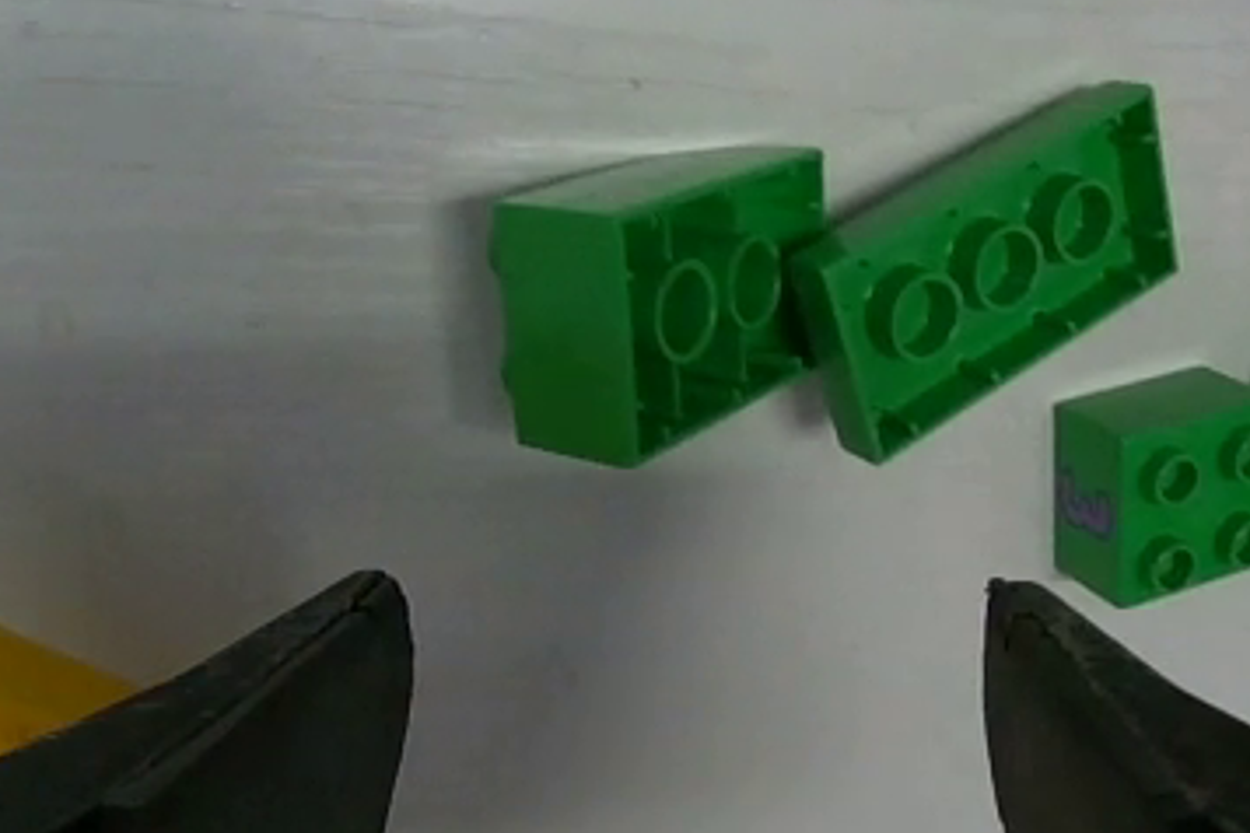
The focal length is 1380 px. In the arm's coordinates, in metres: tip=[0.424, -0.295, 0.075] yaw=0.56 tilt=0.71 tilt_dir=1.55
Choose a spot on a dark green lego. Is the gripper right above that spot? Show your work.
Dark green lego: at (646, 302)
Where the gripper would land: (536, 458)
Gap right in the image ~ 0.006 m
Gap up in the image ~ 0.028 m
Image right, in the arm's axes = (cos(yaw), sin(yaw)) = (cos(0.56), sin(0.56)) = (0.847, 0.531)
Image up, in the arm's axes = (-sin(yaw), cos(yaw)) = (-0.531, 0.847)
Move = gap right * image right + gap up * image up = 0.006 * (0.847, 0.531) + 0.028 * (-0.531, 0.847) = (-0.010, 0.027) m
Target = tip + move = (0.424, -0.295) + (-0.010, 0.027) = (0.414, -0.268) m
Length of the move = sqrt((-0.010)**2 + 0.027**2) = 0.029 m
Lined up (within 0.02 m)? 0.029 >= 0.02, so no
